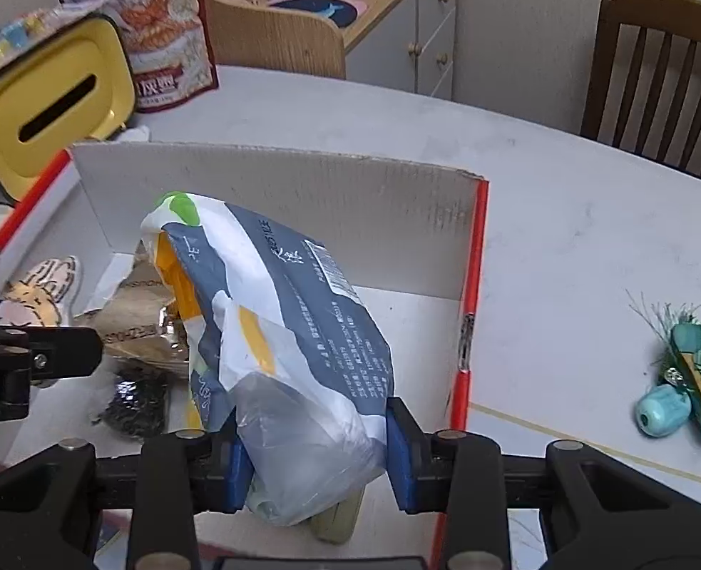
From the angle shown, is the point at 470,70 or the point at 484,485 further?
the point at 470,70

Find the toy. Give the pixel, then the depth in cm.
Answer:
(37, 295), 18.2 cm

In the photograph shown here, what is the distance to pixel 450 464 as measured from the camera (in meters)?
0.098

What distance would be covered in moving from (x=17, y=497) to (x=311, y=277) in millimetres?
92

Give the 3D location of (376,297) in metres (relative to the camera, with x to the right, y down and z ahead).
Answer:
(0.018, 0.009, 0.358)

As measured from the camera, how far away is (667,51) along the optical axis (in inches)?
31.20

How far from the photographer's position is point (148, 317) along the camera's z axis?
280 mm

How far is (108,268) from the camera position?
38.5 cm

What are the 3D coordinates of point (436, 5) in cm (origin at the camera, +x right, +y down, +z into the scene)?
(15.9, -49.5, 84.9)

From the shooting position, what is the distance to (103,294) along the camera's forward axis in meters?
0.369

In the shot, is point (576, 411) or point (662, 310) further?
point (662, 310)

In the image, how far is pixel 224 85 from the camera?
0.556 meters

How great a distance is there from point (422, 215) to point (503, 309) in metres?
0.097

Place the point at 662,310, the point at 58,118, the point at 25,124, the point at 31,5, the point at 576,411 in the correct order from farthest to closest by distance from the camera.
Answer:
the point at 31,5
the point at 58,118
the point at 25,124
the point at 662,310
the point at 576,411

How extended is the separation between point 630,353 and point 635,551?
30.7 cm

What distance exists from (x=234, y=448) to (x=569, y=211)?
38.0cm

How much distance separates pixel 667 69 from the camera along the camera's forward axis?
820 millimetres

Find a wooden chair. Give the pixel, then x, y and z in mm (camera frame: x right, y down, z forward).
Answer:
(697, 85), at (674, -380, 819)

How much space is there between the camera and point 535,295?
0.358m
